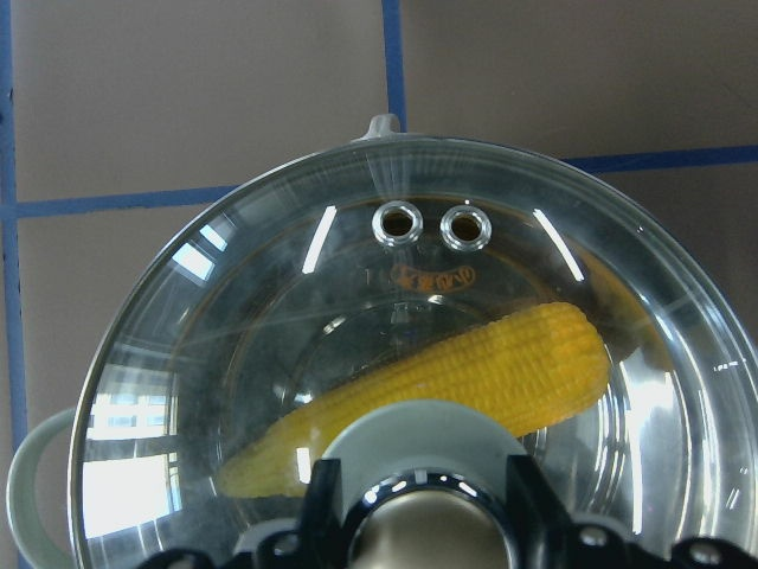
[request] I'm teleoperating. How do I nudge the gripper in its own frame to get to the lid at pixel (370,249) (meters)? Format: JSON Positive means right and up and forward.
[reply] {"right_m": -0.018, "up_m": 0.066, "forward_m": 0.099}
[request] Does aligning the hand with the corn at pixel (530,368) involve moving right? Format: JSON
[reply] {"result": true}
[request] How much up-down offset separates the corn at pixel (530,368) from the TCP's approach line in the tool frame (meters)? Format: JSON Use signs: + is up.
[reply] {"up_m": 0.019}
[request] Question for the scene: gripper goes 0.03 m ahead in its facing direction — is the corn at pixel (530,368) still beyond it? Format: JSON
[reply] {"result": true}
